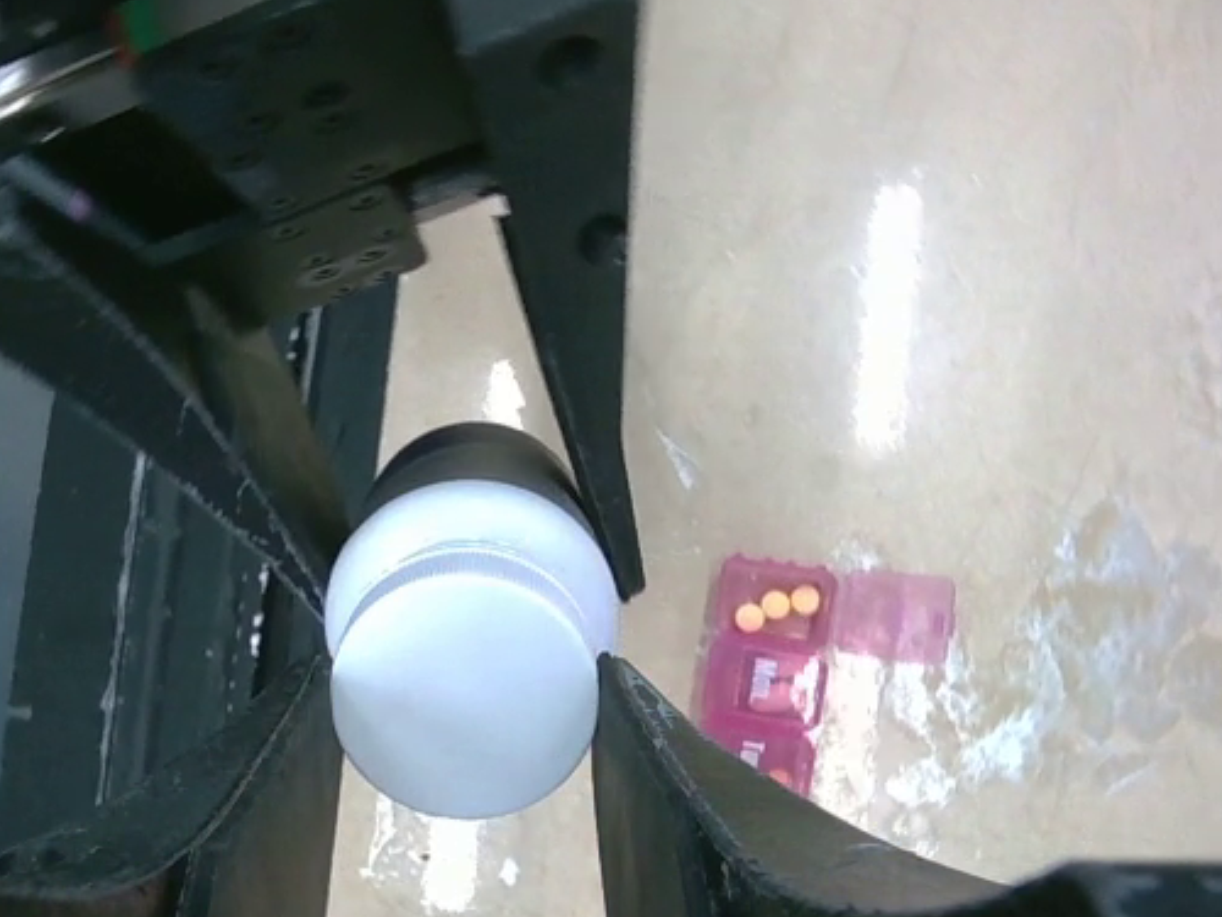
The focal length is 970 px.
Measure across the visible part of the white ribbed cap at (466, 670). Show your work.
Actual size ≈ 5.2 cm
Endpoints: (452, 814), (485, 483)
Size in pixels = √((485 − 452)² + (814 − 483)²) = 333 px
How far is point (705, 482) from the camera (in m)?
0.357
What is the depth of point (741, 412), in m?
0.356
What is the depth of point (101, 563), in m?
0.404
